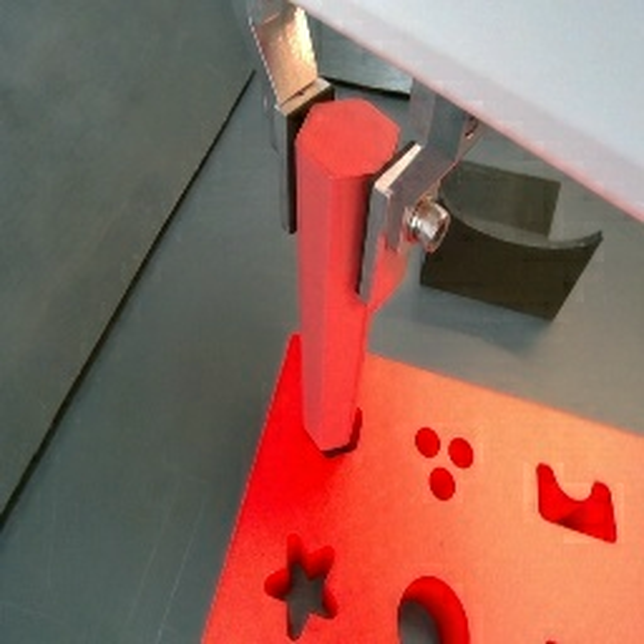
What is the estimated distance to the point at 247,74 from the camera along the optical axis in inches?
20.46

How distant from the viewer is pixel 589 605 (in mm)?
196

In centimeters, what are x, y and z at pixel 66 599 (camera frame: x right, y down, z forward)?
(-15.0, 12.5, 23.6)

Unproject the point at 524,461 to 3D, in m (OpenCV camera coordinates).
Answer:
(0.124, 0.060, 0.230)

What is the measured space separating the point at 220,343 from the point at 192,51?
0.277m

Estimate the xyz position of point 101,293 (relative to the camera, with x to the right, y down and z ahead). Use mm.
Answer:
(-178, -20, 327)

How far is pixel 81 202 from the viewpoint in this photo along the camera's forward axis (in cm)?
32.5

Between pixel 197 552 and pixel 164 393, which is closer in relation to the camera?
pixel 197 552

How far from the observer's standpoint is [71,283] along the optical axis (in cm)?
30.9

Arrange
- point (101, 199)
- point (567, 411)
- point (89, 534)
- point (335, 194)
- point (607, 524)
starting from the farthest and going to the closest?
point (101, 199), point (567, 411), point (89, 534), point (607, 524), point (335, 194)

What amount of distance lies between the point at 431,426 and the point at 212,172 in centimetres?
31.3

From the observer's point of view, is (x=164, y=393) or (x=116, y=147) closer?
(x=164, y=393)

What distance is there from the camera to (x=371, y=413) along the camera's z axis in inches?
9.56

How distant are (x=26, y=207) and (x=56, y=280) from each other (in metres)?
0.045

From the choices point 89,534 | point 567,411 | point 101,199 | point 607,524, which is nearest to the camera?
point 607,524

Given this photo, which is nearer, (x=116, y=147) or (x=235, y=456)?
(x=235, y=456)

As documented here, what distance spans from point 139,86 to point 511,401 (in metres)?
0.389

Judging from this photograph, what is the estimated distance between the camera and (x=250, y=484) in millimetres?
222

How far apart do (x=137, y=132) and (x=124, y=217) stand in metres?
0.070

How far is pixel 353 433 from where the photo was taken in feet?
0.823

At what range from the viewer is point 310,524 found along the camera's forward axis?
0.212 m

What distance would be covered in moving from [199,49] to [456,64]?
18.13 inches

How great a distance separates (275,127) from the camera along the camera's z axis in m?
0.128
